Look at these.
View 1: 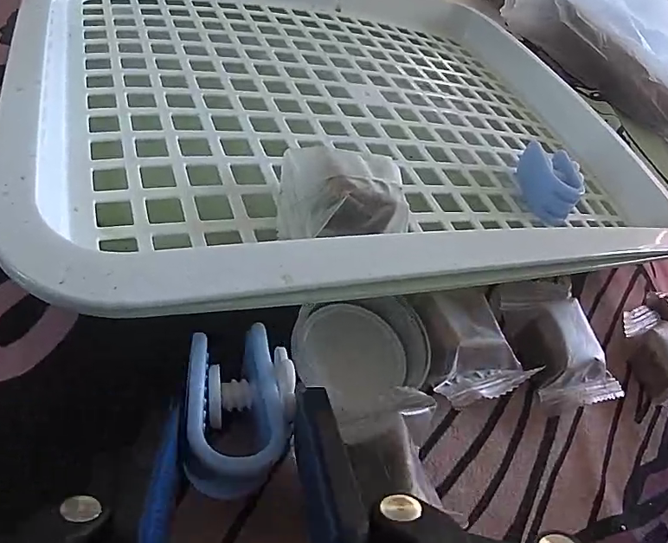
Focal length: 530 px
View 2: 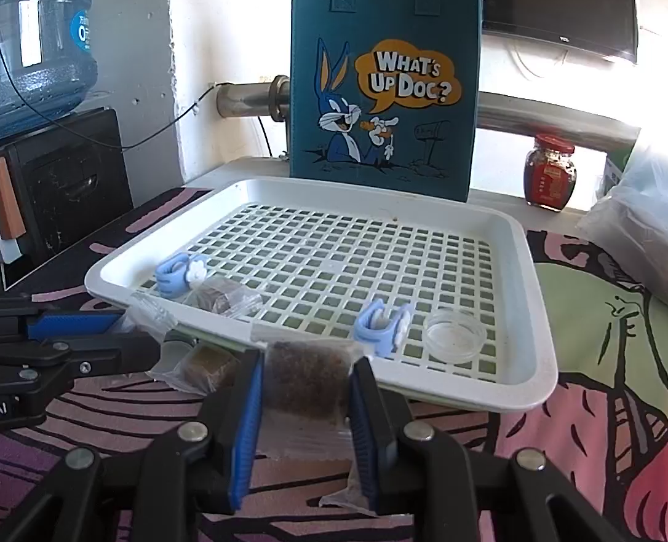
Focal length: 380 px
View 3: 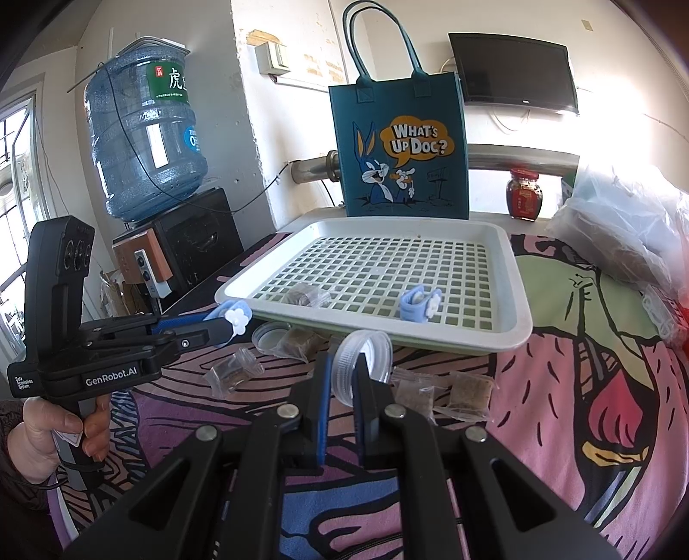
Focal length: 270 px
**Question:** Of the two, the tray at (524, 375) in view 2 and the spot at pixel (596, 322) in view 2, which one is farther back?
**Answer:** The spot at pixel (596, 322) in view 2, by depth.

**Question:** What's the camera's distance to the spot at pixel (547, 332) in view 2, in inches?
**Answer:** The depth is 7.9in.

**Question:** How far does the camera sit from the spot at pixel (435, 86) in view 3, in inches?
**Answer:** It's roughly 13.7in from the lens.

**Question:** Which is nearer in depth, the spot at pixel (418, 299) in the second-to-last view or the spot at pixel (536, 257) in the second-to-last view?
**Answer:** The spot at pixel (418, 299) in the second-to-last view is closer.

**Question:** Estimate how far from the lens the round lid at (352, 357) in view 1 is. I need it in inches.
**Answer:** It's roughly 6.1in from the lens.

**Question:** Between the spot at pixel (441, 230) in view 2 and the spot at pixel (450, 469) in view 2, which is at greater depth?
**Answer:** The spot at pixel (441, 230) in view 2 is further away.

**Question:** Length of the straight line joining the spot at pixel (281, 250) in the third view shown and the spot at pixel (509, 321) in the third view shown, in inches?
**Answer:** Straight line: 12.1in.

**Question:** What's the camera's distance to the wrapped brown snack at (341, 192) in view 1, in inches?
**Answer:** I'd estimate 6.3in.

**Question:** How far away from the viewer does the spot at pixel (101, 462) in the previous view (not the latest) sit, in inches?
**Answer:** 2.5in from the camera.

